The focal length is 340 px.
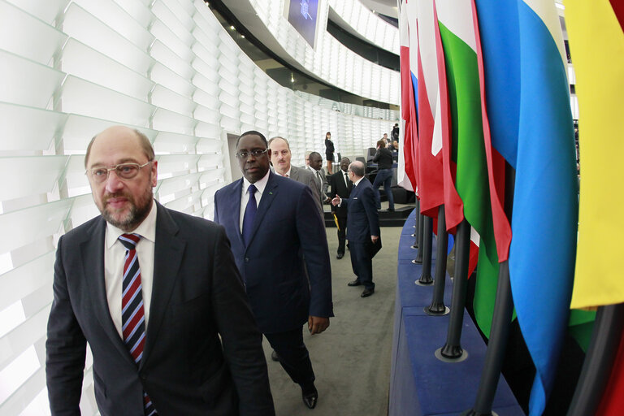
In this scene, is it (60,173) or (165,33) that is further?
(165,33)

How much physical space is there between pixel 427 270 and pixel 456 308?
1082 millimetres

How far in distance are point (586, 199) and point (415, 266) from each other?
2.47 m

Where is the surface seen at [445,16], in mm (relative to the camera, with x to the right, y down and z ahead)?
(527, -755, 1336)

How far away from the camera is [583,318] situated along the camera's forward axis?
2.96 ft

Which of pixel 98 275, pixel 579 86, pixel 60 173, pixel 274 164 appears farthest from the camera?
pixel 274 164

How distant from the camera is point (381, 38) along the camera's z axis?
24.3 metres

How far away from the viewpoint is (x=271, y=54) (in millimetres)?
10508

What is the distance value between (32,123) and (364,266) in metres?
4.54

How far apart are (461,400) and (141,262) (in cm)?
139

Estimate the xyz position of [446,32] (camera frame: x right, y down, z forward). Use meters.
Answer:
(0.52, -0.68, 1.32)

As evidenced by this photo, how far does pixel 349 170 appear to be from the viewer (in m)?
5.59

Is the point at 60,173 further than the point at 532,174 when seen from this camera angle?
Yes

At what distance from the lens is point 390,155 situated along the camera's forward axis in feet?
34.1

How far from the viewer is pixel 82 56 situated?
185 cm

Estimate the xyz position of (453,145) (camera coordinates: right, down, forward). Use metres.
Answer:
(0.61, -0.27, 1.45)

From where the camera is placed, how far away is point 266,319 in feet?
8.05

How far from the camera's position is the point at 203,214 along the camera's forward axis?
369cm

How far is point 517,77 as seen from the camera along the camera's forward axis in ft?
3.61

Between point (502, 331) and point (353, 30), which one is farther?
point (353, 30)

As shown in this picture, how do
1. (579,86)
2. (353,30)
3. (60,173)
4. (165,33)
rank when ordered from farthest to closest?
1. (353,30)
2. (165,33)
3. (60,173)
4. (579,86)

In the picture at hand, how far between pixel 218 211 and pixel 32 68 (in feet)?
4.77

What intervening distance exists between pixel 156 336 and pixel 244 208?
140cm
